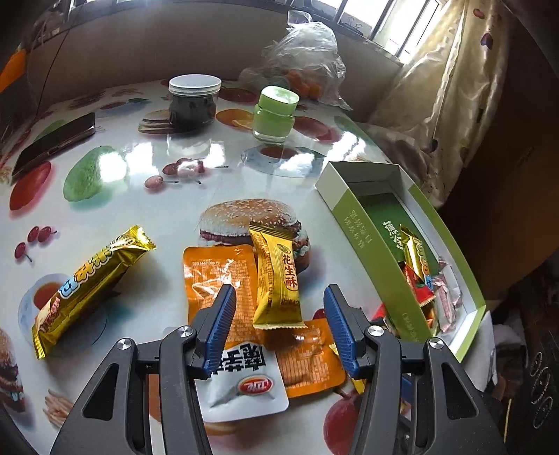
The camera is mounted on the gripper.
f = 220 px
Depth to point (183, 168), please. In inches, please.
Roughly 7.8 inches from the viewpoint.
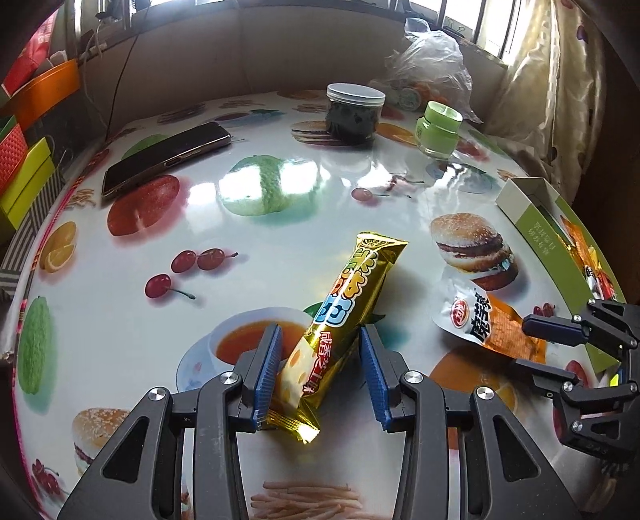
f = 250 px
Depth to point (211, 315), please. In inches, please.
Roughly 5.2 inches from the viewpoint.
